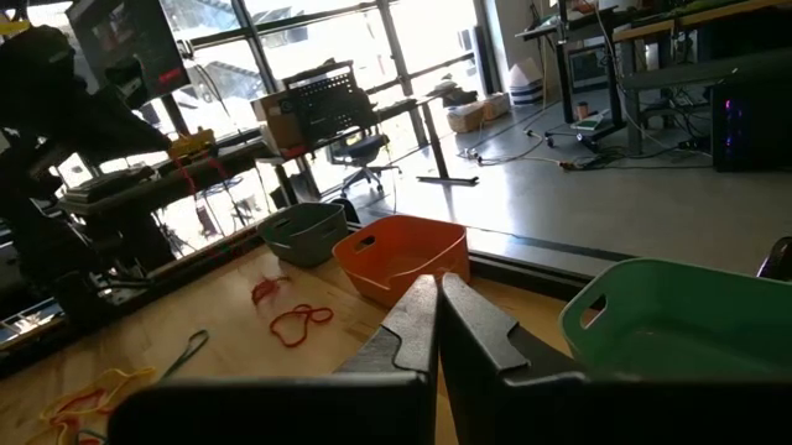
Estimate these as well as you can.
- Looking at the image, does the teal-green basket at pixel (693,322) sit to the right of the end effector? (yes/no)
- Yes.
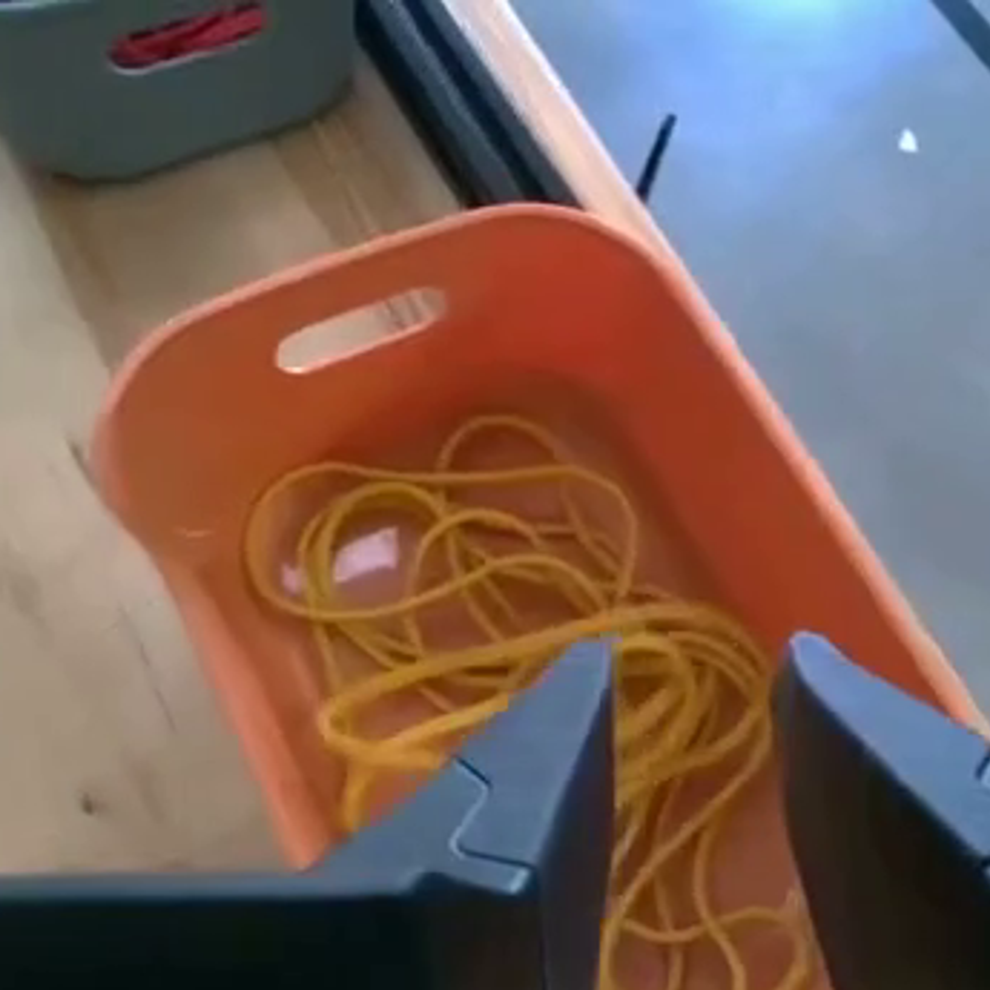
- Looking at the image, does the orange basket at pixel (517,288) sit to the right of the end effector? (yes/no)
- No.
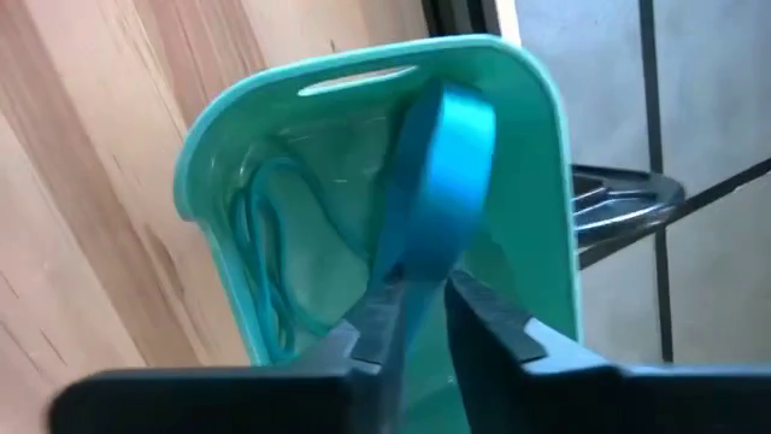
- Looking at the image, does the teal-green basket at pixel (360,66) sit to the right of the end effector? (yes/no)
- No.
